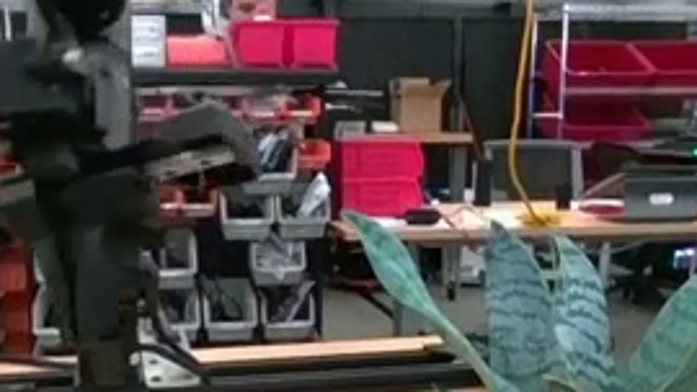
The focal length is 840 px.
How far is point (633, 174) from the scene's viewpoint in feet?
9.022

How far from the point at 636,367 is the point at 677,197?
254.2 centimetres

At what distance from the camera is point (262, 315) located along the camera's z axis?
7.801 ft

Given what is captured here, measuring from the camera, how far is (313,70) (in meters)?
2.318

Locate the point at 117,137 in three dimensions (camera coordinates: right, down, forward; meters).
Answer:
(-0.114, -0.028, 0.403)

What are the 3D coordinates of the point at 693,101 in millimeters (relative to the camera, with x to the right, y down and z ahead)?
(1757, -464, 4643)

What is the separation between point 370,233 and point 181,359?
47.3 centimetres

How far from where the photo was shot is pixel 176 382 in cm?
72.5

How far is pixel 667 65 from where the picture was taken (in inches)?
183.56

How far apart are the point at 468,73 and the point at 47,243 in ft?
14.117

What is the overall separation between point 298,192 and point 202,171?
1.949m

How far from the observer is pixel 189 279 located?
224.6cm

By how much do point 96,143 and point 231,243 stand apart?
2001 mm

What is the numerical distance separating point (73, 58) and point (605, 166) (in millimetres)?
3548

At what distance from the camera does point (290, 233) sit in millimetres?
2285

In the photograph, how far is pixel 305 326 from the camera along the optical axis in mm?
2442

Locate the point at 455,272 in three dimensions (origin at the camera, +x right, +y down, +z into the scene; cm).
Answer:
(47.3, 35.5, 386.1)

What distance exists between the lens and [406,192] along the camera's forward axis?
268.7cm
